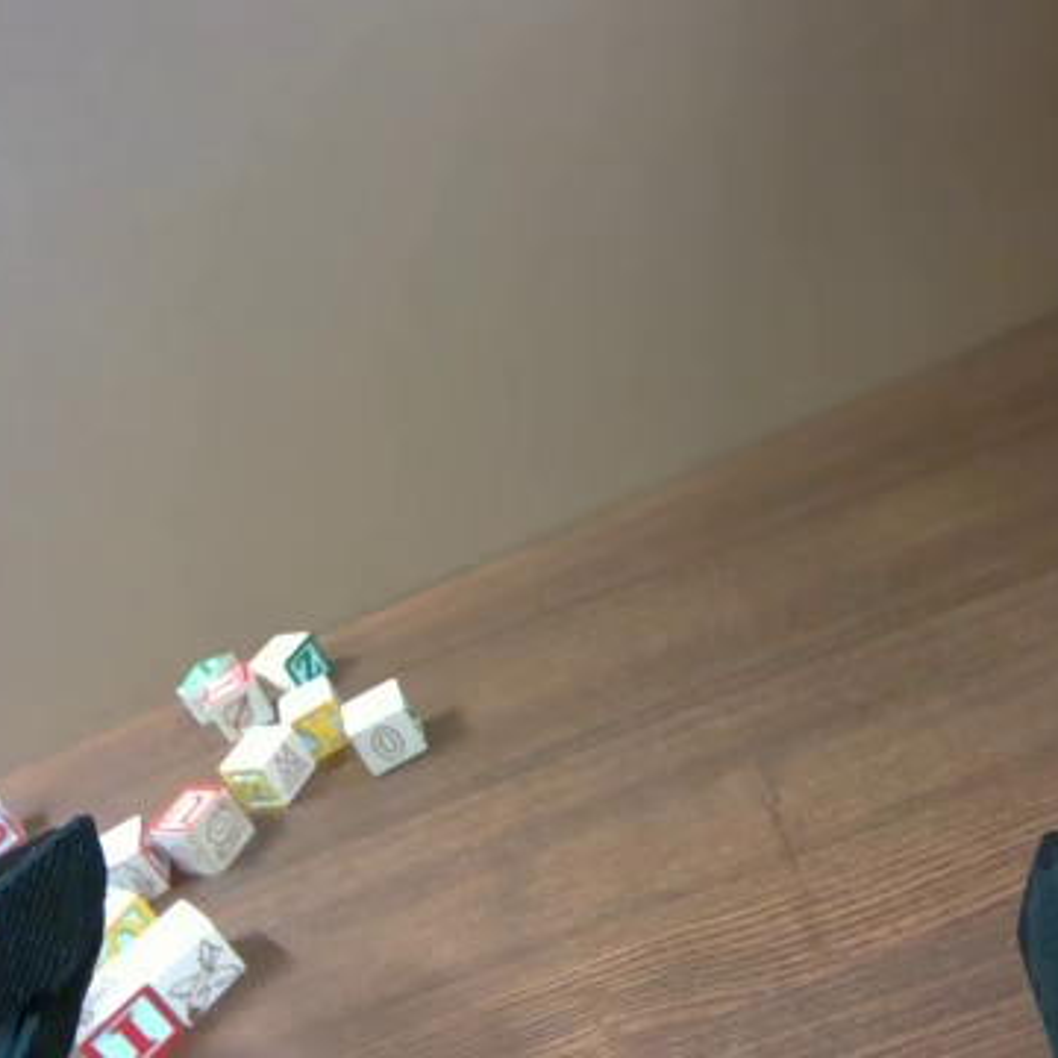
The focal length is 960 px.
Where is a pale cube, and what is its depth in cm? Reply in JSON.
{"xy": [204, 827], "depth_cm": 44.8}
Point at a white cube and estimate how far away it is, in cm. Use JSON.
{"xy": [380, 718], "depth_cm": 46.0}
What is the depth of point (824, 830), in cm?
32.6
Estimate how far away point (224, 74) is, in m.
0.520
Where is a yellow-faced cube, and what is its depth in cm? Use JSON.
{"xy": [310, 706], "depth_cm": 49.7}
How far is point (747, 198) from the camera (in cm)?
57.2
